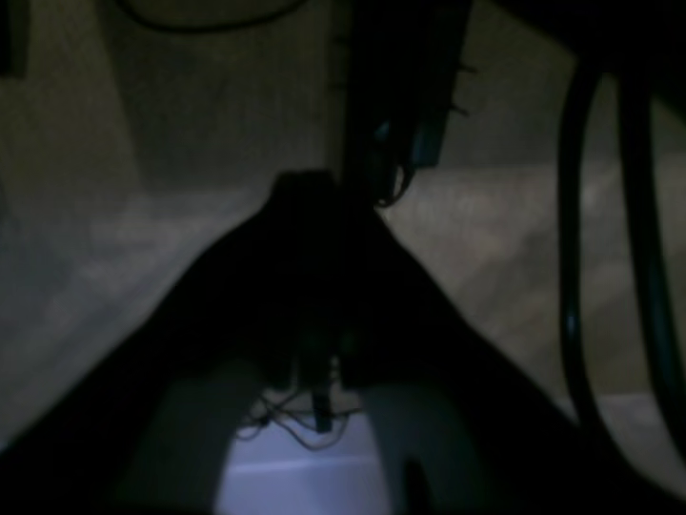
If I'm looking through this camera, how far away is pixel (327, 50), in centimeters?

58.2

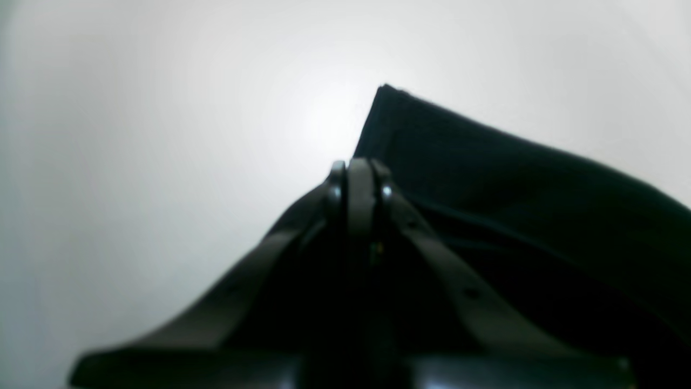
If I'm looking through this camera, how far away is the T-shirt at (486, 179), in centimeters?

17.8

